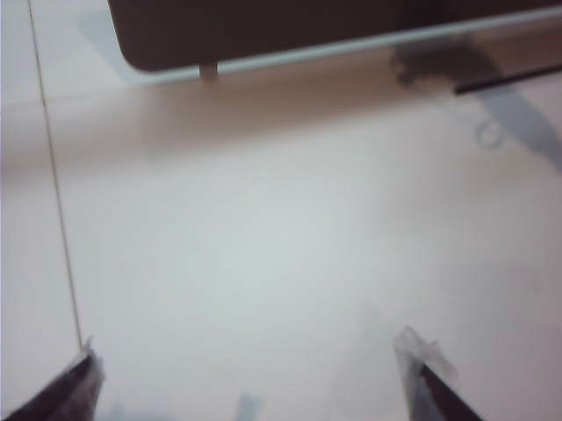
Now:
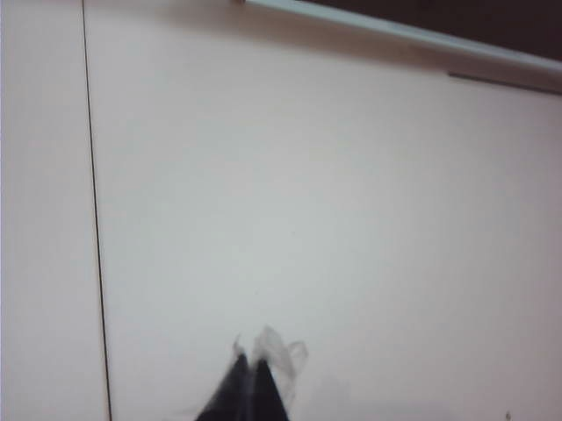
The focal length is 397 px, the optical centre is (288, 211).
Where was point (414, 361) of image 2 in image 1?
out of view
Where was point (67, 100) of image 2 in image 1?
[56, 334]
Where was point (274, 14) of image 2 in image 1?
[248, 82]
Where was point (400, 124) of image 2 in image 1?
[393, 216]
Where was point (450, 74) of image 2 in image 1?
[457, 91]
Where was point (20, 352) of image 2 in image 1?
out of view
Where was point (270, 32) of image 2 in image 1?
[244, 120]
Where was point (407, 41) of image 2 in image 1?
[402, 53]
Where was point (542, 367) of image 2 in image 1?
out of view
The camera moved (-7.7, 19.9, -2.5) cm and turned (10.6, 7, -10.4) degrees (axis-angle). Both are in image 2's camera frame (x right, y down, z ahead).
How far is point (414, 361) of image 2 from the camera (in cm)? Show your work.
In image 1: out of view, so can't triangulate
Depth by eye ~ 23.3 cm
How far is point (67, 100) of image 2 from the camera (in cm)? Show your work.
In image 1: (56, 334)
Lens distortion: small
Without the rotation = (56, 334) rotated by (-10.6, -7, 10.4) degrees = (-65, 378)
Disparity in y = 378 - 100 = 278 px
Pixels from centre = 378 - 211 = 167 px
Depth = (focal length * move down - pixels from centre * move ahead) / disparity = (397 * 19.9 - 167 * (-2.5)) / 278 = (7900.3 - (-417.5)) / 278 = 8317.8 / 278 = 29.9 cm
